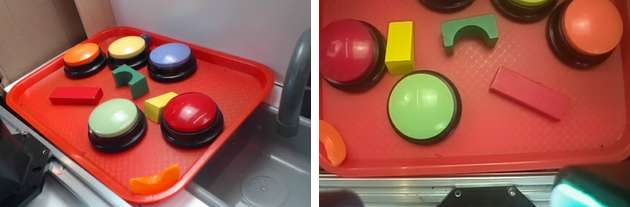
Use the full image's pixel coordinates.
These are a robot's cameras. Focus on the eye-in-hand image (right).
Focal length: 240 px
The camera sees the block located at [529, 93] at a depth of 0.276 m.
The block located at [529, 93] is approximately 0.030 m in width.
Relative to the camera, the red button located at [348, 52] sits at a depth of 0.261 m.
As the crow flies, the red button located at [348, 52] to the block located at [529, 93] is 0.206 m.
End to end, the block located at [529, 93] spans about 0.092 m.
